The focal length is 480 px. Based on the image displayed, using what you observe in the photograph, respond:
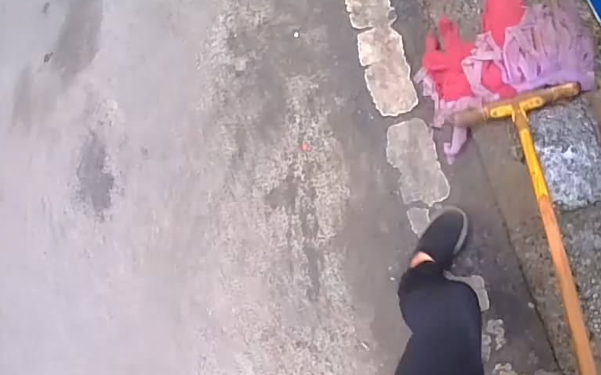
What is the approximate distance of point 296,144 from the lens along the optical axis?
1483 mm

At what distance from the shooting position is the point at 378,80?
1.39 m

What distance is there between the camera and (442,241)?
113.6 cm

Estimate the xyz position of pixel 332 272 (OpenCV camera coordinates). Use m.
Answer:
(0.090, 0.242, 1.357)

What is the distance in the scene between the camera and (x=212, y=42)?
1752 millimetres

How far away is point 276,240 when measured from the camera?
1.45m

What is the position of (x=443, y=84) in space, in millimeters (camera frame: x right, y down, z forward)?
(371, -291, 1259)

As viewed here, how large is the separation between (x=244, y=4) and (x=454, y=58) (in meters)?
0.87

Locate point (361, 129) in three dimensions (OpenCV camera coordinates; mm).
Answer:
(170, -169, 1391)

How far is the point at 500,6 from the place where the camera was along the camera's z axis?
115.6 cm

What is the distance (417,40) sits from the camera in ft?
4.49

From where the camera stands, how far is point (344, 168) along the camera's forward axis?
138.2 centimetres

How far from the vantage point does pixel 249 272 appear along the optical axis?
147.1 centimetres
